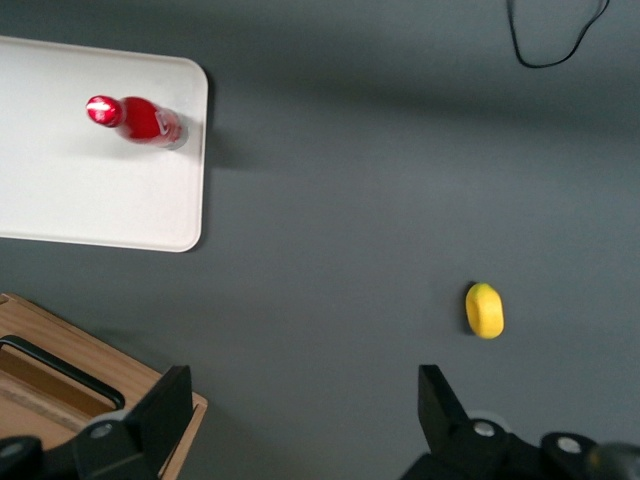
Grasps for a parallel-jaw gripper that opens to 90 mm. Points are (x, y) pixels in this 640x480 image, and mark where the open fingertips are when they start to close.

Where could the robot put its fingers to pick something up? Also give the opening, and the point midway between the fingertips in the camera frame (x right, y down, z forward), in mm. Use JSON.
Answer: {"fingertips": [[120, 141], [131, 93]], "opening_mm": 51, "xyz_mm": [-204, -126, 392]}

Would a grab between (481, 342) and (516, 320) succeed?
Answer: No

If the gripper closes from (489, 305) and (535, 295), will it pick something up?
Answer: No

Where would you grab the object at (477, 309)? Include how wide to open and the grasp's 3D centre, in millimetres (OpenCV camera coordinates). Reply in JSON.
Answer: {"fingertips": [[458, 313], [505, 303]], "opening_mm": 74, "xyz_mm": [241, 105, 589]}

